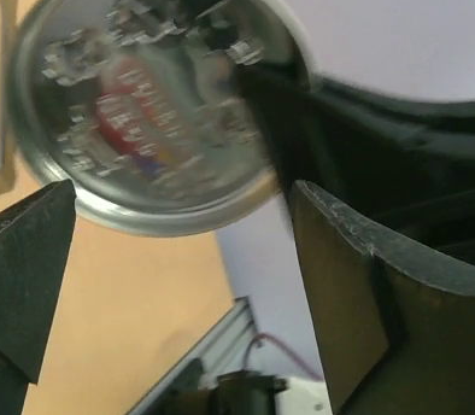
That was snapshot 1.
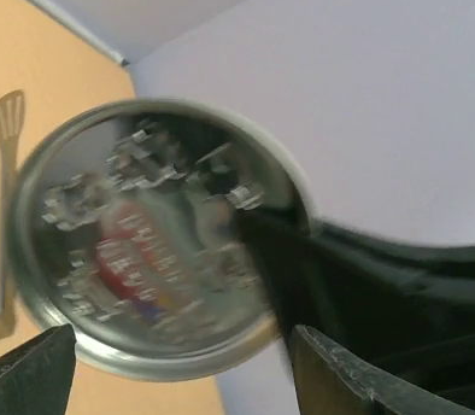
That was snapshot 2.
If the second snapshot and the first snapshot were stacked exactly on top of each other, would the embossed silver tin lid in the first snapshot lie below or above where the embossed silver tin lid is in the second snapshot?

Above.

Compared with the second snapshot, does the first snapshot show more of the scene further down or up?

Down.

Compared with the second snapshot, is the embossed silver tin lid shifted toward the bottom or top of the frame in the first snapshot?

Top.

